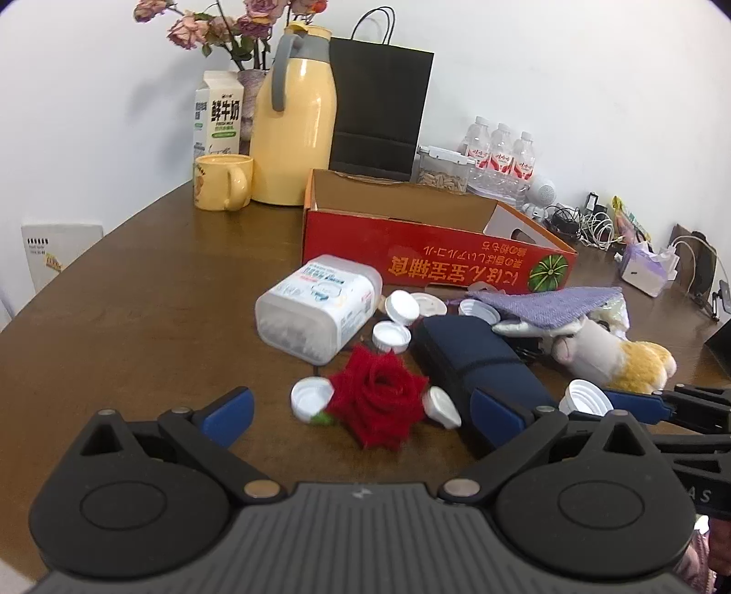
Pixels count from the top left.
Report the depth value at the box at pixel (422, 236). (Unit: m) I'd say 0.326 meters.
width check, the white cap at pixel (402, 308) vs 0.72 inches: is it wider Yes.
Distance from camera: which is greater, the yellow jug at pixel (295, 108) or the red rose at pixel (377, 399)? I'd go with the yellow jug.
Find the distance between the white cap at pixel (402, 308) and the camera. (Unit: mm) The camera is 276 millimeters from the white cap at pixel (402, 308).
